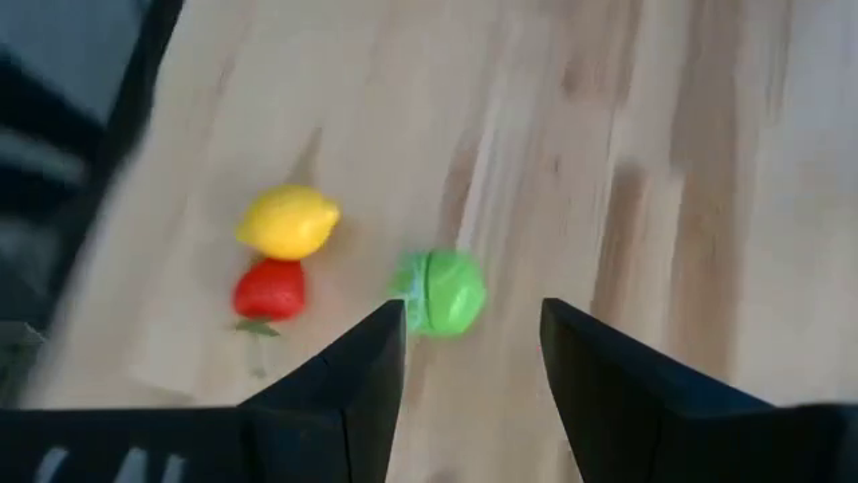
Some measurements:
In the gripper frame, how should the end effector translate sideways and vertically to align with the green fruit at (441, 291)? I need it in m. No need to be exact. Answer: Go 0.01 m left and 0.05 m down.
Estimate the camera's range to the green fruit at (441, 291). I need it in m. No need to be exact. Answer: 0.23 m or so.
